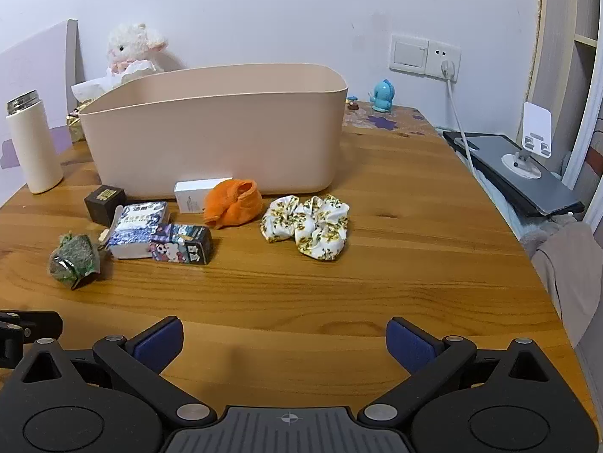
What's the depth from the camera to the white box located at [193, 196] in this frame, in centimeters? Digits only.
29.6

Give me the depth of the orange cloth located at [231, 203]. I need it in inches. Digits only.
11.0

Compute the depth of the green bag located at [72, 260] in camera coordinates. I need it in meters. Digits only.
0.221

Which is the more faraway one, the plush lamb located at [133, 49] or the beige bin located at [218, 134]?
plush lamb

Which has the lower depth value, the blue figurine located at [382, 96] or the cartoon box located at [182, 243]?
cartoon box

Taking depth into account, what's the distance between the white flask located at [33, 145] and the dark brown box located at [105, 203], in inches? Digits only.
8.0

